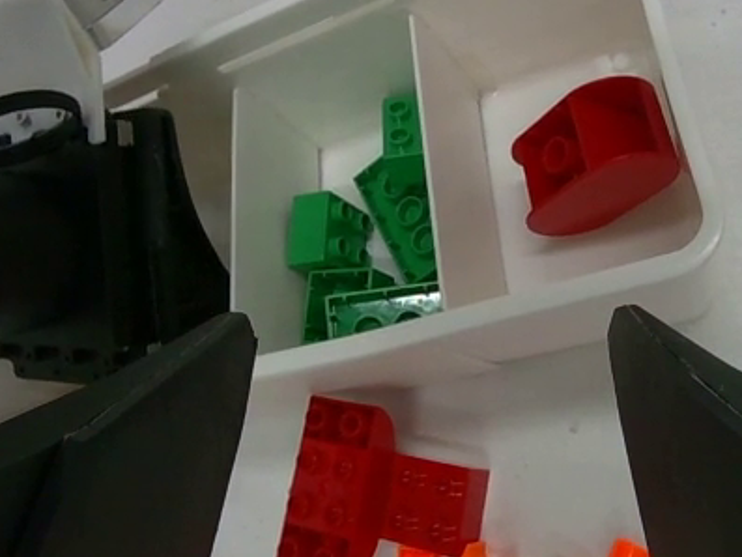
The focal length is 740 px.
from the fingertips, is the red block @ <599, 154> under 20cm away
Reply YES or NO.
YES
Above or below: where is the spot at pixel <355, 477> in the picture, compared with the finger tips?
below
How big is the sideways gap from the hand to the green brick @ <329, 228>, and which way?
left by 4.7cm
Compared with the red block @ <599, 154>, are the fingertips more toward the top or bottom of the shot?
bottom
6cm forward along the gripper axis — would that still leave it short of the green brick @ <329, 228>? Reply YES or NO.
YES
